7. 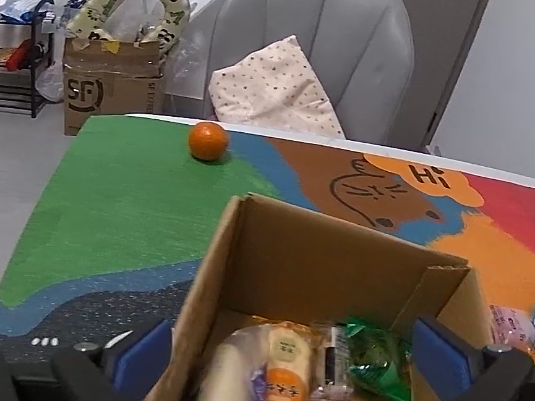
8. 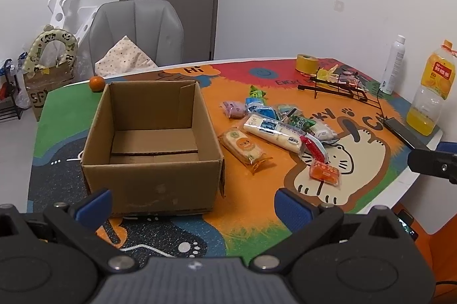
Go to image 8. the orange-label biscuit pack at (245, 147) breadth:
39 millimeters
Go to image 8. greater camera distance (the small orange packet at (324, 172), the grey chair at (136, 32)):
the grey chair
